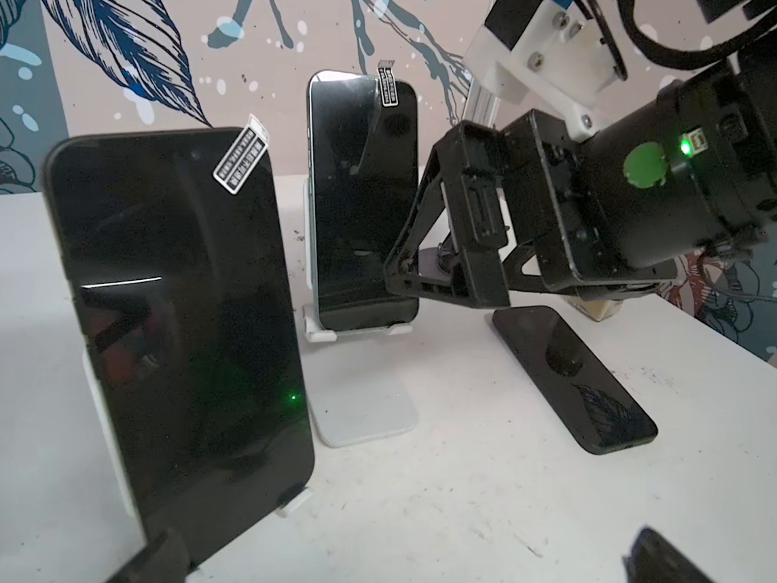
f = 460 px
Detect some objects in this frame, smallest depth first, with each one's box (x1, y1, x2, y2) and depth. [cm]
1. black smartphone: [44, 128, 314, 564]; 15.5 cm
2. black smartphone: [308, 71, 419, 331]; 28.2 cm
3. white phone stand: [302, 179, 418, 448]; 30.6 cm
4. black smartphone: [491, 306, 658, 455]; 34.6 cm

